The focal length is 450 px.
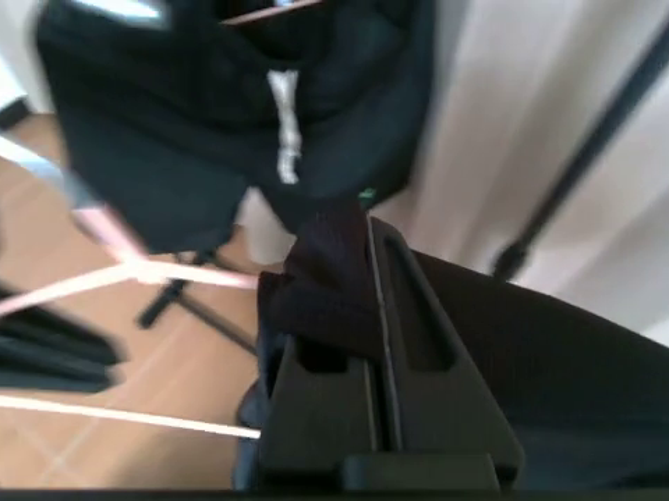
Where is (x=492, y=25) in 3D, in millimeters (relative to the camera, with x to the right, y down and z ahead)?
(178, -253, 509)

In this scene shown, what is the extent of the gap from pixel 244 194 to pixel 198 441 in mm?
738

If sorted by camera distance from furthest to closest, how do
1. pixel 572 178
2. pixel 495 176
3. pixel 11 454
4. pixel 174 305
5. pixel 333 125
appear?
pixel 174 305 > pixel 11 454 > pixel 495 176 > pixel 333 125 > pixel 572 178

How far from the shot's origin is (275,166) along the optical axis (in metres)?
0.601

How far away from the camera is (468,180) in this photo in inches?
29.77

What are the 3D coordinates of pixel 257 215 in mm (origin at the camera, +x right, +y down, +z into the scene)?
(-196, -90, 1155)

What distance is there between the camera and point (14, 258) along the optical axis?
137.4 cm

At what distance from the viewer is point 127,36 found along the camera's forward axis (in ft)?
1.387

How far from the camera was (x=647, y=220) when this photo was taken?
2.164 ft

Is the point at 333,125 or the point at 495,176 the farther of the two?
the point at 495,176

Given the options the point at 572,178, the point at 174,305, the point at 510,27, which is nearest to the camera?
the point at 572,178

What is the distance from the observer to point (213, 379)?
1.212 meters

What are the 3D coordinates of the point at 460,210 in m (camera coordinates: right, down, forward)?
(0.230, -0.072, 0.827)

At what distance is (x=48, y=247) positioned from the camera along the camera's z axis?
4.599 ft

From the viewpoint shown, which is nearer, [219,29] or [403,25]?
[219,29]

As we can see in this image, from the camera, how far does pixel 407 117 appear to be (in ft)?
2.115

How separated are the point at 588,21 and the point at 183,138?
0.480m

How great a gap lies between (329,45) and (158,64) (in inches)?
7.38

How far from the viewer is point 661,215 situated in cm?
63.6

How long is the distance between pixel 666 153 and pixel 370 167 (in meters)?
0.380

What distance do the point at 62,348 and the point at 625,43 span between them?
1.892 ft

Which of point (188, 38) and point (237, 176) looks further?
point (237, 176)

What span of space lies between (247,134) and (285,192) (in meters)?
0.121
